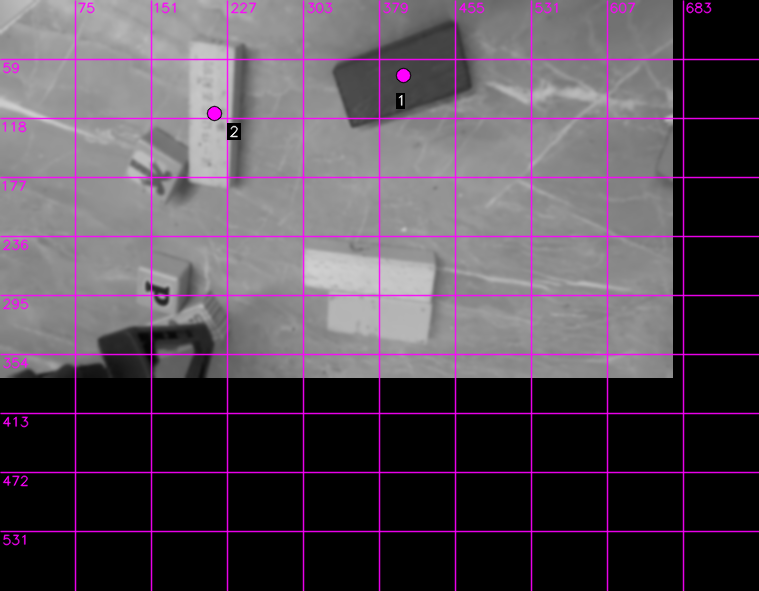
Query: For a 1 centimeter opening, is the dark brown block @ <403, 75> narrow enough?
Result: No
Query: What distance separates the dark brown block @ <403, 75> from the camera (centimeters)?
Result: 21.5
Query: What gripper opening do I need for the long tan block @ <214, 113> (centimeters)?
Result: 2.8
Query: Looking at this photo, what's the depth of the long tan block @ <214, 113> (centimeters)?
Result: 24.0
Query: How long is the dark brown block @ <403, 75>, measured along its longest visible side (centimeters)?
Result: 6.0
